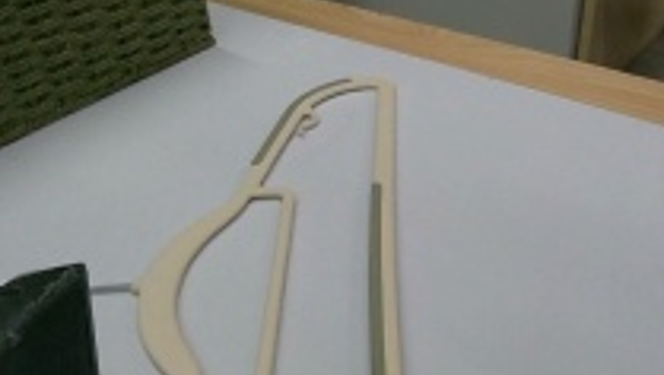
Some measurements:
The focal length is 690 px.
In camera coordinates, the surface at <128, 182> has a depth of 421 millimetres.
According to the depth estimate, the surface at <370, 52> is 543 millimetres from the camera.
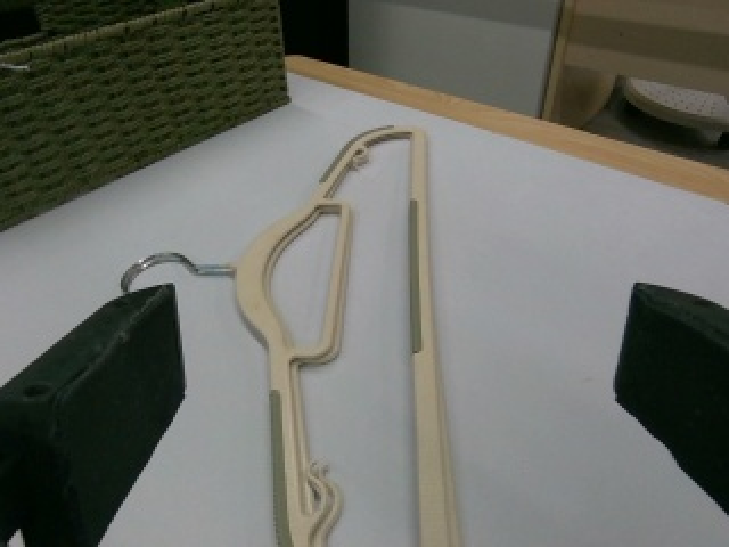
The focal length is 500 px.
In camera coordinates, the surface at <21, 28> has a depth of 553 millimetres.
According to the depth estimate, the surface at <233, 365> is 279 millimetres from the camera.
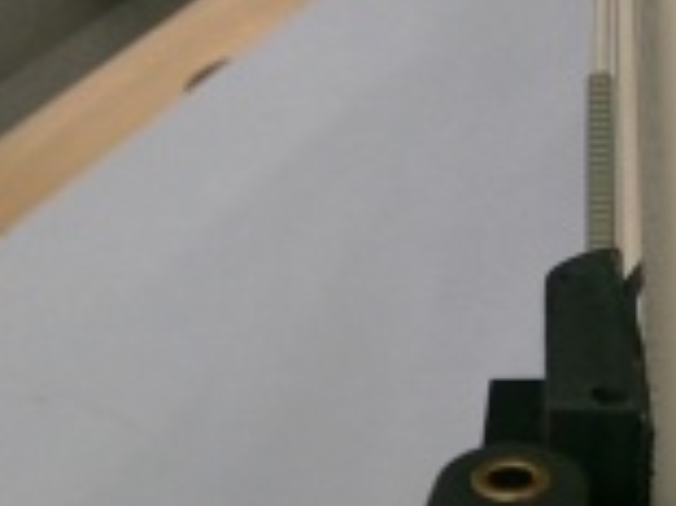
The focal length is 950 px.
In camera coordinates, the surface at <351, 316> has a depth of 391 millimetres.
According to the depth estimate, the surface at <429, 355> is 368 millimetres from the camera.
